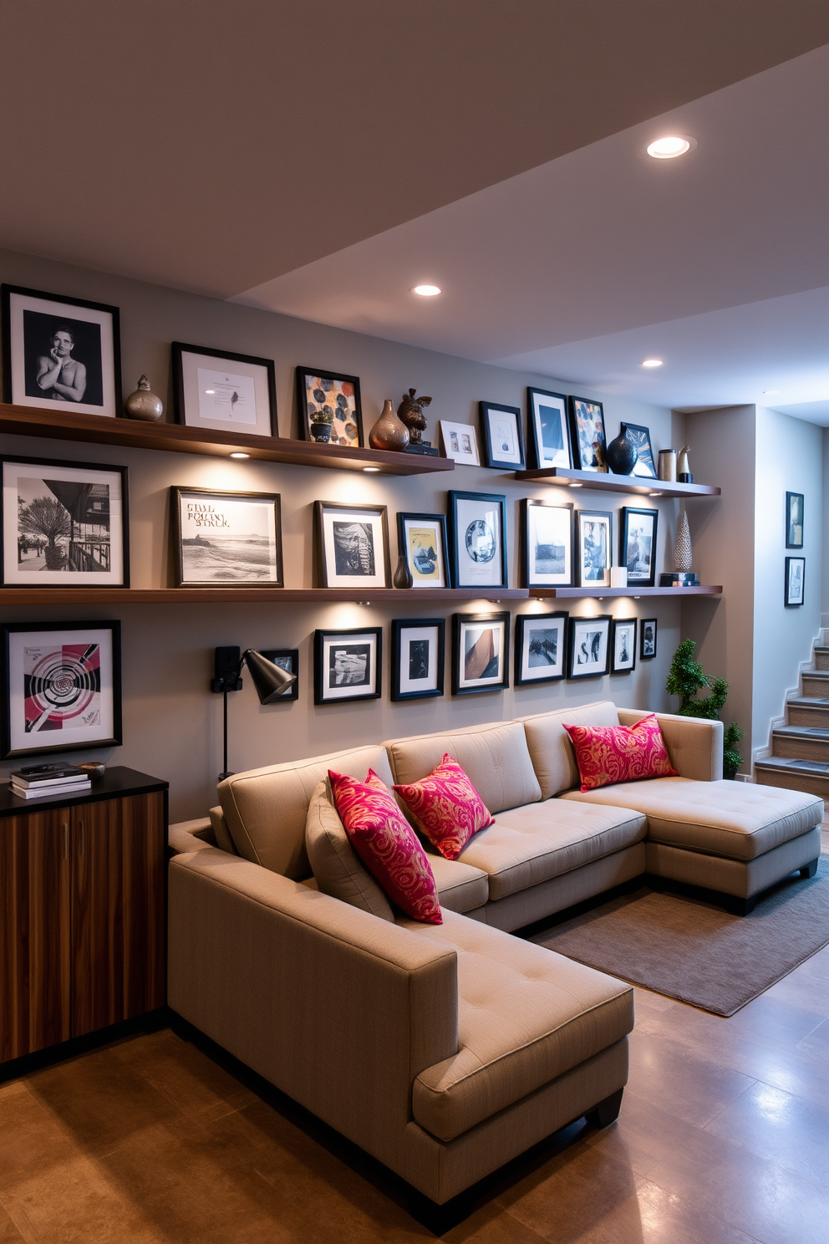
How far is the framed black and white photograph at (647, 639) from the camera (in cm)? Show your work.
Endpoints: (648, 618), (648, 658)
True span ≈ 28.2 cm
Span in the image = 658 - 618 = 40 px
Focal length ≈ 860 px
Depth = focal length * true span / span in the image = 860 * 28.2 / 40 = 606.3 cm
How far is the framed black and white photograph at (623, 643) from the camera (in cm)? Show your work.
Endpoints: (623, 619), (622, 673)
True span ≈ 36.6 cm
Span in the image = sqrt((623 - 622)^2 + (673 - 619)^2) = 54 px
Depth = focal length * true span / span in the image = 860 * 36.6 / 54 = 582.9 cm
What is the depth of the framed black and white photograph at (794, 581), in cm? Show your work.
Endpoints: (794, 556), (794, 606)
True span ≈ 38.9 cm
Span in the image = 606 - 556 = 50 px
Depth = focal length * true span / span in the image = 860 * 38.9 / 50 = 669.1 cm
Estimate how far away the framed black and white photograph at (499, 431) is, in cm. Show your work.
Endpoints: (500, 404), (506, 469)
True span ≈ 36.4 cm
Span in the image = sqrt((506 - 500)^2 + (469 - 404)^2) = 65 px
Depth = focal length * true span / span in the image = 860 * 36.4 / 65 = 481.6 cm
